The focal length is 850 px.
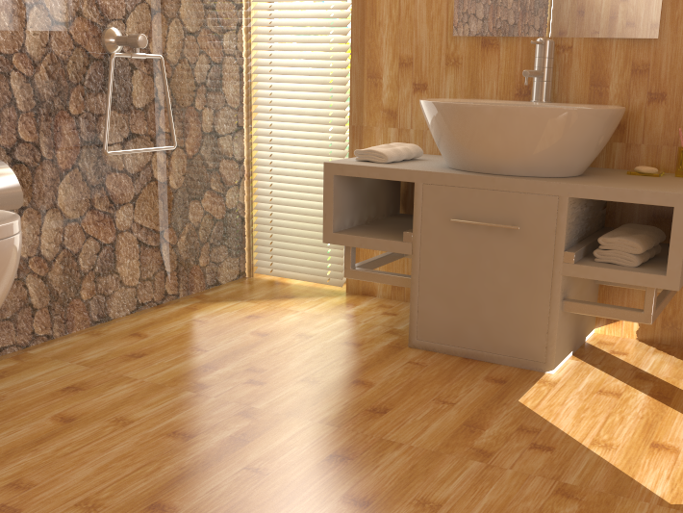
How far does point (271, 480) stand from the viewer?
1829mm

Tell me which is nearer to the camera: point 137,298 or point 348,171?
point 348,171

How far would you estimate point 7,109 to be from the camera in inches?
98.1

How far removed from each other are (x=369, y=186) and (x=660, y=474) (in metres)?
1.48

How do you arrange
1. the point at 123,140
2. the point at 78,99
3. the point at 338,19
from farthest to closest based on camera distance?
1. the point at 338,19
2. the point at 123,140
3. the point at 78,99

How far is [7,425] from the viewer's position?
2103 mm

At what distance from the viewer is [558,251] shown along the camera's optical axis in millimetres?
2431

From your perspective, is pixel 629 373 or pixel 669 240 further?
pixel 669 240

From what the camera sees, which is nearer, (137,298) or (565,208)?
(565,208)

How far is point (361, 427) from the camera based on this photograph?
6.92 feet

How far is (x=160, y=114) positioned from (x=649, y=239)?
1693 millimetres

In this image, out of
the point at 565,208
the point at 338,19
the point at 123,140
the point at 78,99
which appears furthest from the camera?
the point at 338,19

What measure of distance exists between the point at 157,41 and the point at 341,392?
1.42m

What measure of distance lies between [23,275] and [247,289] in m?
1.01

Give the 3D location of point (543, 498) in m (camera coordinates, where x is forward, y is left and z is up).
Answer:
(1.76, -0.42, -0.51)

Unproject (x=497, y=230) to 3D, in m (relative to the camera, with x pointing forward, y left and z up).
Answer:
(2.52, -0.46, 0.08)

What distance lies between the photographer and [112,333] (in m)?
2.84

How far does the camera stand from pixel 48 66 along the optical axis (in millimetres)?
2600

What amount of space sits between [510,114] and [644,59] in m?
0.61

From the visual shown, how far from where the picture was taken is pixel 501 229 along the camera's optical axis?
2.51m

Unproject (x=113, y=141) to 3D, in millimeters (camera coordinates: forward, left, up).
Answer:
(2859, 742, 373)

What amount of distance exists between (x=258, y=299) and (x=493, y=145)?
1203mm

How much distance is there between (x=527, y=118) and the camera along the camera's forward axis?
2.40 m
